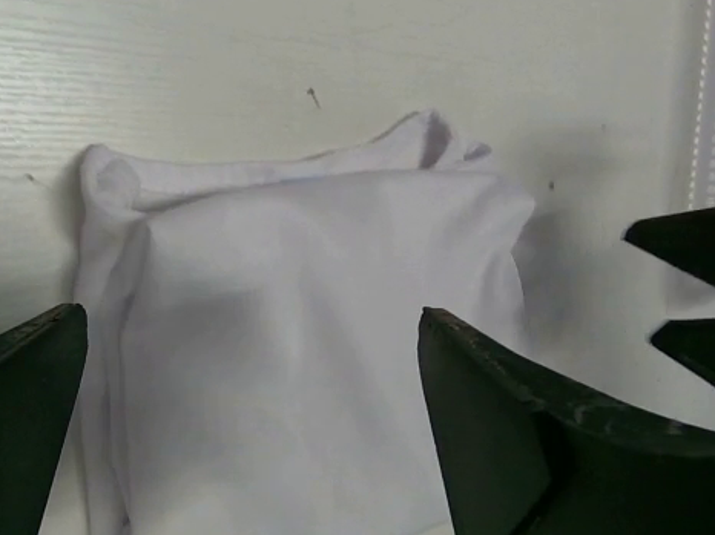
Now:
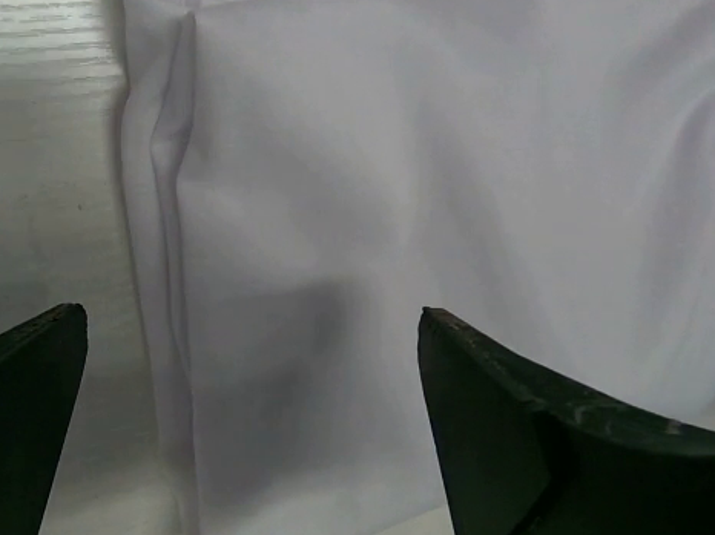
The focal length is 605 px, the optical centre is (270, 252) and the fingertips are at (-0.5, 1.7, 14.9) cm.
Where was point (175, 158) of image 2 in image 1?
[120, 319]
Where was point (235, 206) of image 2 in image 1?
[167, 354]
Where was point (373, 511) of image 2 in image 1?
out of view
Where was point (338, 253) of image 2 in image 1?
[244, 388]
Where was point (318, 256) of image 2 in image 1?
[230, 391]
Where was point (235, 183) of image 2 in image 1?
[168, 337]
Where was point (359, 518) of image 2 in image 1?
out of view
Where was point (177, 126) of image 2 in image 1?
[122, 296]
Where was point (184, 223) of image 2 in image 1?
[126, 371]
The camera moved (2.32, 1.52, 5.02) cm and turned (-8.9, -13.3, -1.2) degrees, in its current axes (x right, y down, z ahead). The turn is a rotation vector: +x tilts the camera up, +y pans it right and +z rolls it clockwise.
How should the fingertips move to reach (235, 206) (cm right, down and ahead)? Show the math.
Match in image 1: (167, 354)
Lens distortion: small
Corrected for the turn = (167, 354) rotated by (8.9, 13.3, 1.2) degrees = (308, 257)
Disparity in x = 308 − 235 = 73 px
Pixels from centre = 308 − 270 = 38 px
Depth = (focal length × move right − pixels from centre × move ahead) ÷ disparity = (605 × 2.32 − 38 × 5.02) ÷ 73 = (1403.6 − 190.76) ÷ 73 = 1212.84 ÷ 73 = 16.6 cm
Right of the camera = (x − centre x) × depth ÷ focal length = (235 − 270) × 16.6 ÷ 605 = -1.0 cm
Down from the camera = (y − centre y) × depth ÷ focal length = (206 − 252) × 16.6 ÷ 605 = -1.3 cm
Offset = (right, down, depth) − fingertips = (-1.0, -1.3, 16.6) − (-0.5, 1.7, 14.9) = (-0.5, -3.0, 1.7) cm
If I closed now, would that point be between the fingertips? no
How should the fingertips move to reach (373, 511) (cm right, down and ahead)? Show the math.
Match in image 1: out of view, so can't triangulate
Depth by eye ≈ 20.3 cm
Right of the camera = (x − centre x) × depth ÷ focal length = (373 − 270) × 20.3 ÷ 605 = 3.5 cm
Down from the camera = (y − centre y) × depth ÷ focal length = (511 − 252) × 20.3 ÷ 605 = 8.7 cm
Offset = (right, down, depth) − fingertips = (3.5, 8.7, 20.3) − (-0.5, 1.7, 14.9) = (4.0, 7.0, 5.4) cm
If I closed now, would that point be between the fingertips? no
